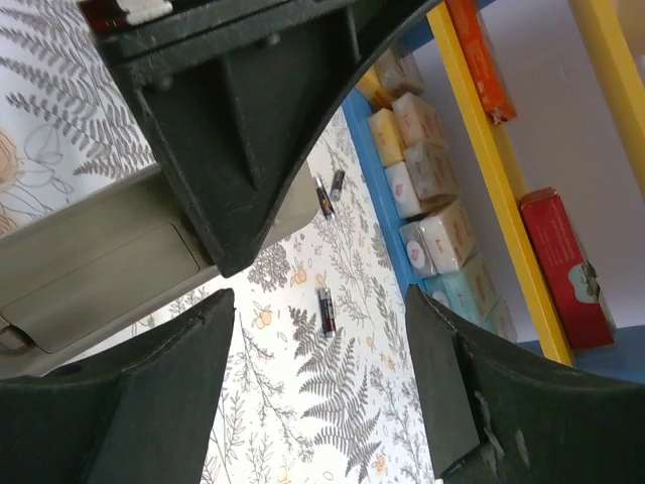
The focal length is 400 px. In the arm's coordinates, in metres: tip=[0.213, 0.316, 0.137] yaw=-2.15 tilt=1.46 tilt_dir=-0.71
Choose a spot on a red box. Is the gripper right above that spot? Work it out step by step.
Red box: at (569, 276)
Spot straight below the gripper: (150, 351)
Error right in the image ≈ 0.379 m
Error up in the image ≈ 0.135 m
Image right, in the arm's axes = (cos(yaw), sin(yaw)) = (cos(-2.15), sin(-2.15)) = (-0.547, -0.837)
Image up, in the arm's axes = (-sin(yaw), cos(yaw)) = (0.837, -0.547)
Move = error right * image right + error up * image up = 0.379 * (-0.547, -0.837) + 0.135 * (0.837, -0.547) = (-0.094, -0.391) m
New position = tip + move = (0.213, 0.316) + (-0.094, -0.391) = (0.119, -0.075) m
Distance to move = sqrt((-0.094)^2 + (-0.391)^2) = 0.402 m
Lined up (within 0.02 m)? 0.402 >= 0.02, so no
